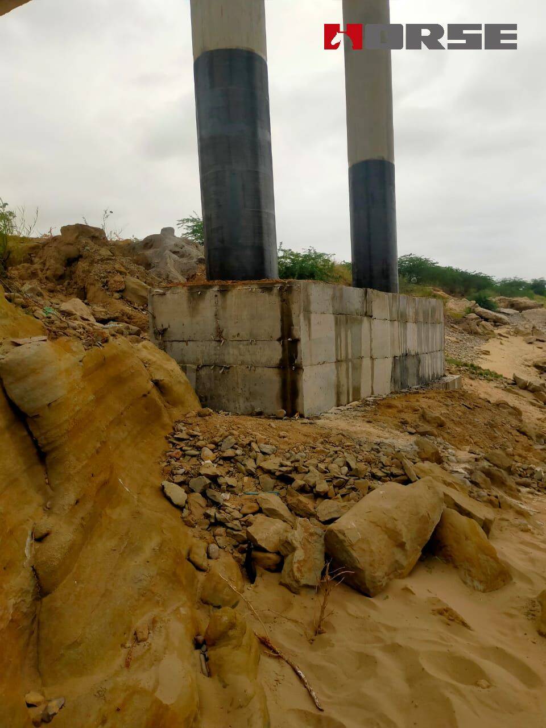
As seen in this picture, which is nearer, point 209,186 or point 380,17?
point 209,186

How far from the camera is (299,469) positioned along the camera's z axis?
3.90 m

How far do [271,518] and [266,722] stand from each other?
1313 millimetres

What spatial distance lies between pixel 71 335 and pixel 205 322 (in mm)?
2606

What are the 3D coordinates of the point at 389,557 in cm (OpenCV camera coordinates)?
(76, 126, 310)

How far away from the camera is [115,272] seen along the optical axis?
831 centimetres

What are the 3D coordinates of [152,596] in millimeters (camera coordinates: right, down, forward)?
(-611, 1183, 2424)

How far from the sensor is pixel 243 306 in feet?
18.7

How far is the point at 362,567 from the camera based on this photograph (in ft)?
9.63

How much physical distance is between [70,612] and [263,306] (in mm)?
3934

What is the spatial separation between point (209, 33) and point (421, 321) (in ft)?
19.8

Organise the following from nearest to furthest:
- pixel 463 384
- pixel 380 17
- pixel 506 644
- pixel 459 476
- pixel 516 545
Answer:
1. pixel 506 644
2. pixel 516 545
3. pixel 459 476
4. pixel 380 17
5. pixel 463 384

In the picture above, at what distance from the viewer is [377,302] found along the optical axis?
7.52 m

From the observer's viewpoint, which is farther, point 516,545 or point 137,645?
point 516,545

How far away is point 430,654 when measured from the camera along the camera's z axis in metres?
2.49

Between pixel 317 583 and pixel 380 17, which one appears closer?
pixel 317 583

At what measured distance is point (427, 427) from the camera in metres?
5.99

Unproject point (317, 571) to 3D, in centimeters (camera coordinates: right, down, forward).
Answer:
(28, 130, 299)

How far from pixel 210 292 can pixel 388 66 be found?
7352 millimetres

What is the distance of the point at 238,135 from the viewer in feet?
20.3

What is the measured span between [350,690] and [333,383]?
413cm

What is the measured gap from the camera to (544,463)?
591 centimetres

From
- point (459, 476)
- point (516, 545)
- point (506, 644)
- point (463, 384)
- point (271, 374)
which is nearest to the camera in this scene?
point (506, 644)
